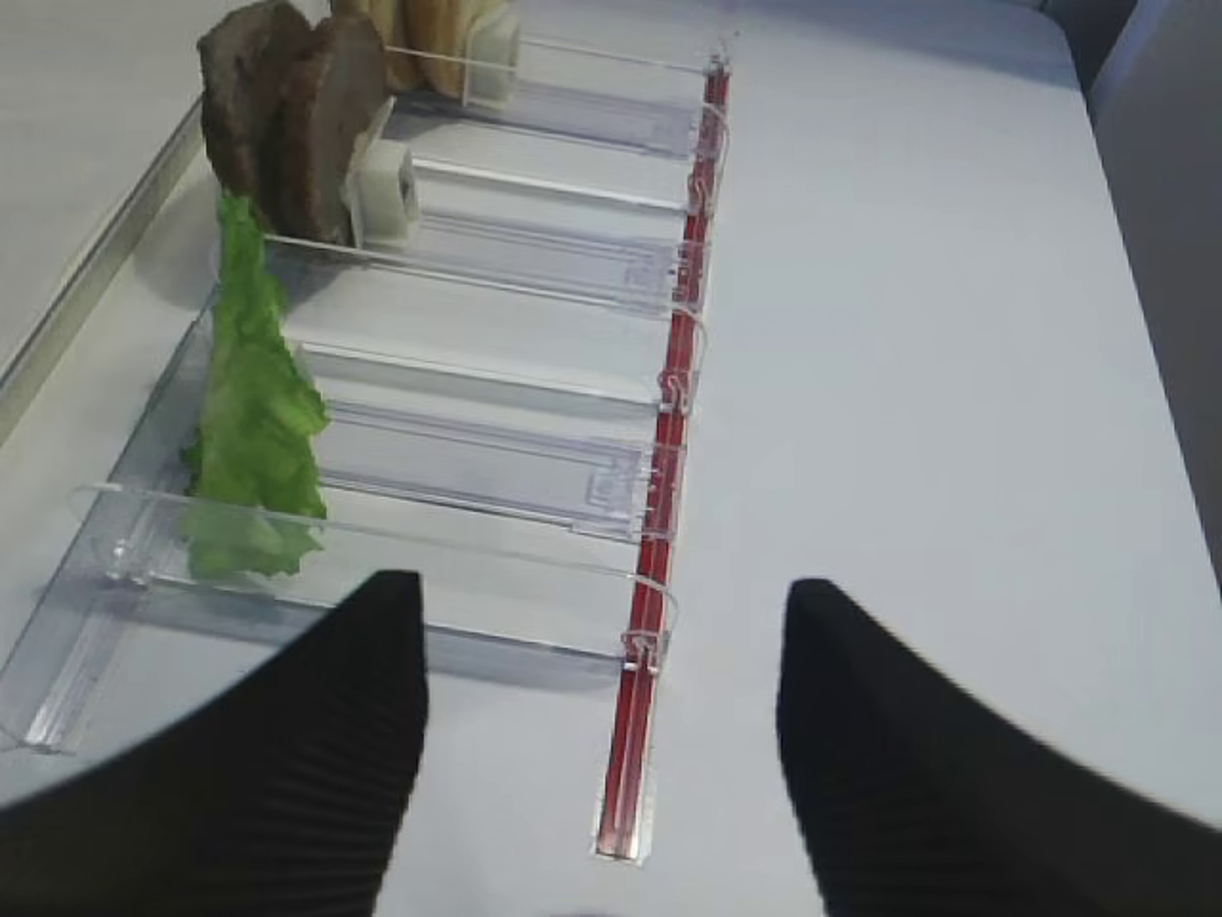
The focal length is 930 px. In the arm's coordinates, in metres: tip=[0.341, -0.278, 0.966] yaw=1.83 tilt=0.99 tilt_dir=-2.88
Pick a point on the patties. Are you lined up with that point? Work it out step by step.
Patties: pixel (289, 115)
Where the gripper would land if it went straight down: (602, 872)
Gap right in the image ~ -0.108 m
Gap up in the image ~ 0.216 m
Image right, in the arm's axes = (cos(yaw), sin(yaw)) = (cos(1.83), sin(1.83)) = (-0.256, 0.967)
Image up, in the arm's axes = (-sin(yaw), cos(yaw)) = (-0.967, -0.256)
Move = gap right * image right + gap up * image up = -0.108 * (-0.256, 0.967) + 0.216 * (-0.967, -0.256) = (-0.181, -0.160) m
Goal = tip + move = (0.341, -0.278) + (-0.181, -0.160) = (0.160, -0.438) m
Length of the move = sqrt((-0.181)**2 + (-0.160)**2) = 0.242 m
Lined up (within 0.02 m)? 0.242 >= 0.02, so no
